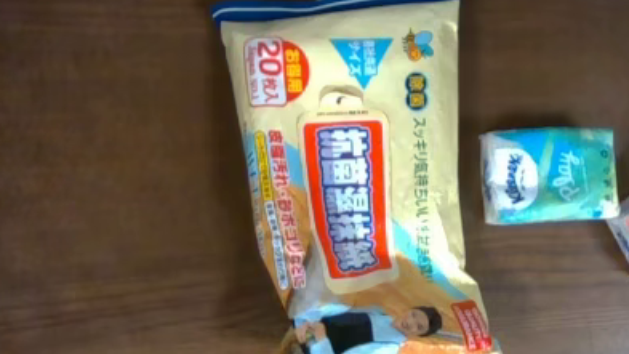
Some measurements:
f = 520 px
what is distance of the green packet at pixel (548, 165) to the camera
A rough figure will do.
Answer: 30 centimeters.
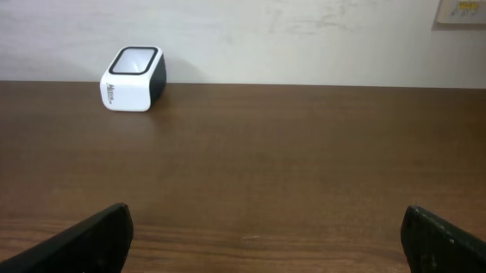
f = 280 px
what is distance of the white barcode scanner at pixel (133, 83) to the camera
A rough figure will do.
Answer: 49 centimeters.
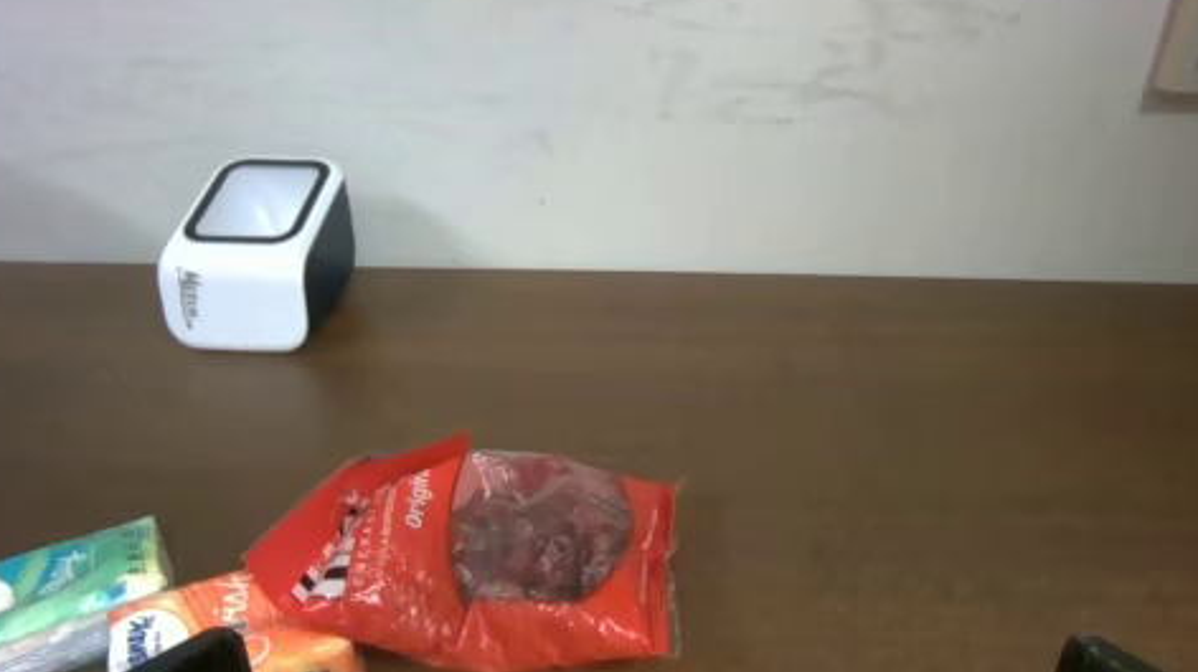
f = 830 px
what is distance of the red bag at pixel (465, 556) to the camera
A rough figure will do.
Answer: 31 centimeters.
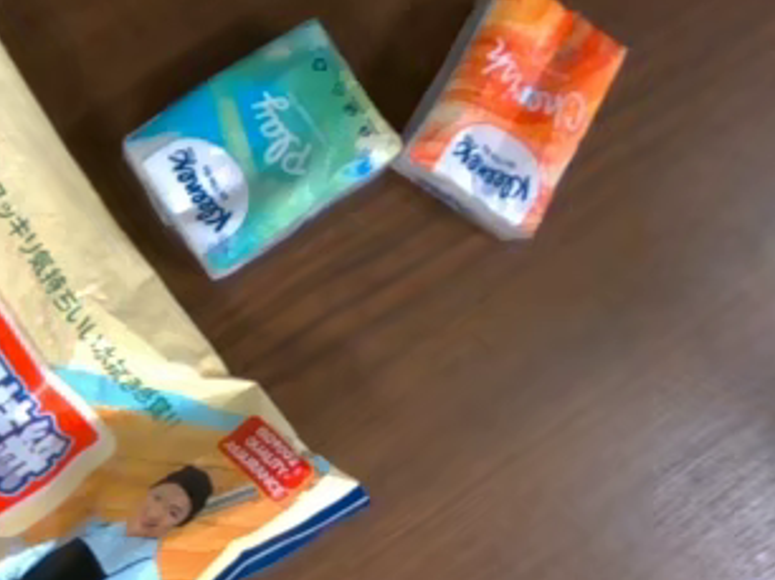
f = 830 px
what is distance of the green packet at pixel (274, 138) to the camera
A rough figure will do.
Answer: 26 centimeters.
